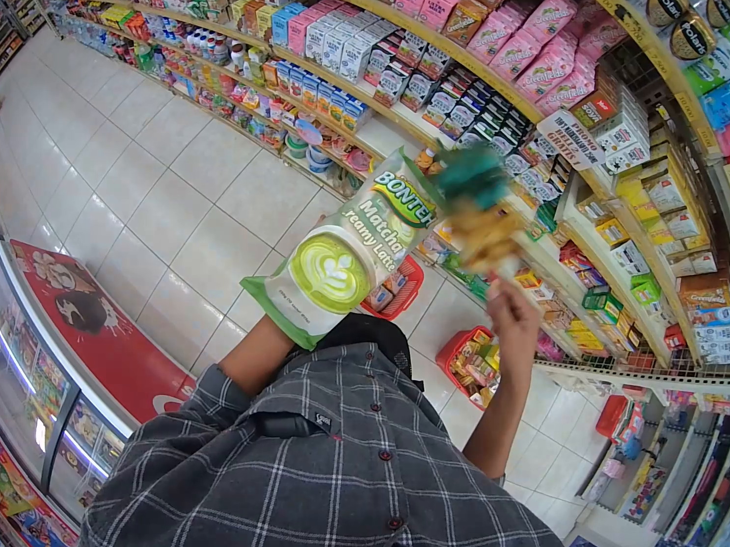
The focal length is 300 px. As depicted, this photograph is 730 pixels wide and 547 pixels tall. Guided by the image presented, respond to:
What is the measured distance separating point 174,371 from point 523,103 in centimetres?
129.3

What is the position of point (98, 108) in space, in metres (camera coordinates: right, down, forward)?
(-1.604, -1.009, 1.066)

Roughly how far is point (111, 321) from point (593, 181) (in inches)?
60.19

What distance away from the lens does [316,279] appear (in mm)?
340

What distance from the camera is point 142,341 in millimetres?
949

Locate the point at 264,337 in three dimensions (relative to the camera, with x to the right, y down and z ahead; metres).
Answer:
(-0.131, 0.084, 0.376)

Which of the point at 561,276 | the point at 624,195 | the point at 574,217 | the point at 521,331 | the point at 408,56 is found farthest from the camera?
the point at 561,276

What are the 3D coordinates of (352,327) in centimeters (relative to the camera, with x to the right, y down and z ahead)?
(-2.1, 8.9, 49.6)

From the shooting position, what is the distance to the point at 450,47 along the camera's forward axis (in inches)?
16.15

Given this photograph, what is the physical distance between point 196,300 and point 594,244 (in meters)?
1.46

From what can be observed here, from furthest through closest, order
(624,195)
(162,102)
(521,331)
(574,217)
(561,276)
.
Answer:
1. (162,102)
2. (561,276)
3. (574,217)
4. (624,195)
5. (521,331)

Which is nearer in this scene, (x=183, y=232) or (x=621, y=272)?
(x=621, y=272)

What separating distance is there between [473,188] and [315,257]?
0.624 ft

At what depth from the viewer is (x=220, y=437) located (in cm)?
18.9

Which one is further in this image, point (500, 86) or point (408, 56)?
point (408, 56)

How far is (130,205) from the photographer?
1117 millimetres

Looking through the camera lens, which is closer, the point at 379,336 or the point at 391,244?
the point at 391,244

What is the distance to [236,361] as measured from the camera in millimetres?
350

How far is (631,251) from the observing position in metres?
0.56

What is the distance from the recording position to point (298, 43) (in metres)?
0.59

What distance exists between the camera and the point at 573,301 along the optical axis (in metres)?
0.83

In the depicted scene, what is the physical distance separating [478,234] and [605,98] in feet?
1.19

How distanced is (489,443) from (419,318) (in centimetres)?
102.5
